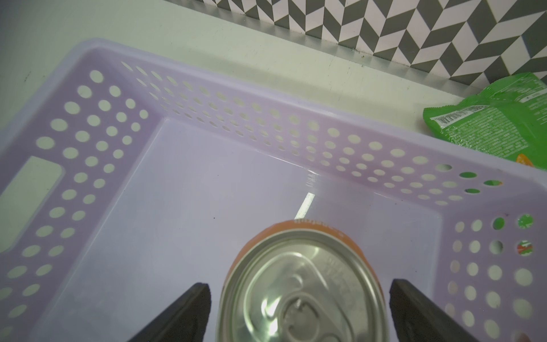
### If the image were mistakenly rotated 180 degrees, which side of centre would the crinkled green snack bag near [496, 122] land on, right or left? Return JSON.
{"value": "left"}

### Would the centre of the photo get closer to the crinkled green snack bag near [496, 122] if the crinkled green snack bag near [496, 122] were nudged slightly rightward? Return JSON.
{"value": "no"}

